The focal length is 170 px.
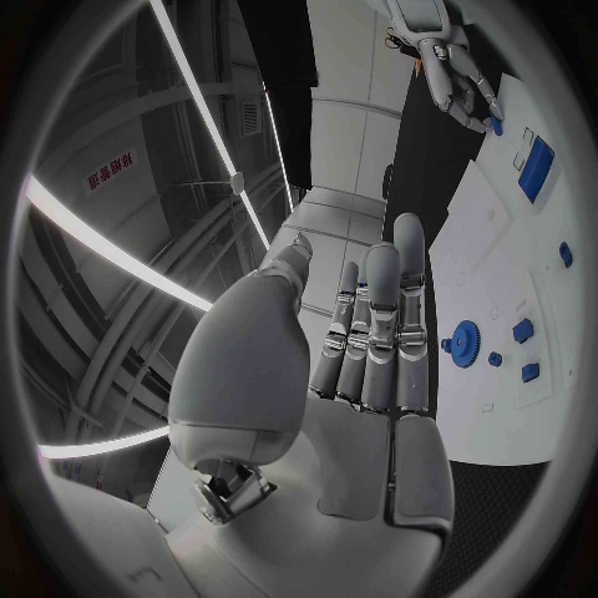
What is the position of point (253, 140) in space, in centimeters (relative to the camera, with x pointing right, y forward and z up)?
(-111.4, 311.4, 287.4)

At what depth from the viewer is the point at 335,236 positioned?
76.29 inches

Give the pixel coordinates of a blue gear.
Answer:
(465,340)

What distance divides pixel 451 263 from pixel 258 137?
4.370m

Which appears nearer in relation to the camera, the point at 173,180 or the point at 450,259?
the point at 450,259

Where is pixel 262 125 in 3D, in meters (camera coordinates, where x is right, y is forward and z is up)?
(-0.928, 3.055, 3.184)

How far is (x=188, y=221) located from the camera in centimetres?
206.6

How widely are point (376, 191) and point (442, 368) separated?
2.150 metres

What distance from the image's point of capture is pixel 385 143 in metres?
1.387

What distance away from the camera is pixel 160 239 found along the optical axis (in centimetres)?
159.7

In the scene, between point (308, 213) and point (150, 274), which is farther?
point (308, 213)

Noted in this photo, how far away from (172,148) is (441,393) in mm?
3066

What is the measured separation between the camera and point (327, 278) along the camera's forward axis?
1680mm

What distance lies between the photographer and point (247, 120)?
271.9cm

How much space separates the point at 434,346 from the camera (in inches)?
11.29

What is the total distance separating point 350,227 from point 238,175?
1402 millimetres

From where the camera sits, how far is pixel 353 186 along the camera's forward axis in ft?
6.428

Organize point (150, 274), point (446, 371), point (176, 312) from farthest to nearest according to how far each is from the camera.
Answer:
point (176, 312) → point (150, 274) → point (446, 371)
